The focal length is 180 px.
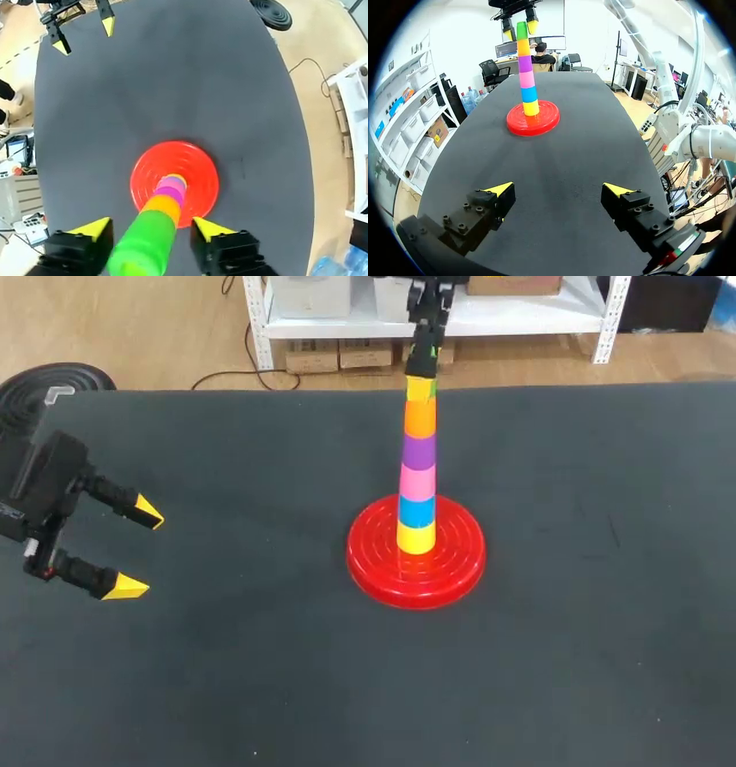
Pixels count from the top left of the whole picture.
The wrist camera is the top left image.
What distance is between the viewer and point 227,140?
0.357 meters

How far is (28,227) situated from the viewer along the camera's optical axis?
370 millimetres

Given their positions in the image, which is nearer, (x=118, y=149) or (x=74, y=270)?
(x=74, y=270)

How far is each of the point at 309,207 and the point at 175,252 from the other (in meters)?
0.328

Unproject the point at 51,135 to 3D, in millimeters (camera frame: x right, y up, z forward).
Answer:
(-333, 16, 370)

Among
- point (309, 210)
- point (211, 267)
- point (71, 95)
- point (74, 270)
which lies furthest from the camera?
point (71, 95)

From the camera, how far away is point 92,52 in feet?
1.302

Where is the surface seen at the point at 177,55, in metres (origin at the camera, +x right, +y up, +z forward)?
(-0.010, 0.190, 0.386)

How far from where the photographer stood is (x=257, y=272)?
0.206ft

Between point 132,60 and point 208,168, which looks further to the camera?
point 132,60

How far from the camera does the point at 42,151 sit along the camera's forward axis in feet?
1.199

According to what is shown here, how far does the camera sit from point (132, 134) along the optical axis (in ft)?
1.193

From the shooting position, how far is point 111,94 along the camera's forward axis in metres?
0.378

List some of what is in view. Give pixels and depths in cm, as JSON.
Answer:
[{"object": "green cylinder", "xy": [142, 256], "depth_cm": 7.8}]

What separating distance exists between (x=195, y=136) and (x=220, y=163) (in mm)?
72

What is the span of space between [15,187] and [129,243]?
0.642m

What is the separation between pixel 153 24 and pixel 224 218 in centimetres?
48.8

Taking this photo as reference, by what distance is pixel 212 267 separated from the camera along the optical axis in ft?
0.252
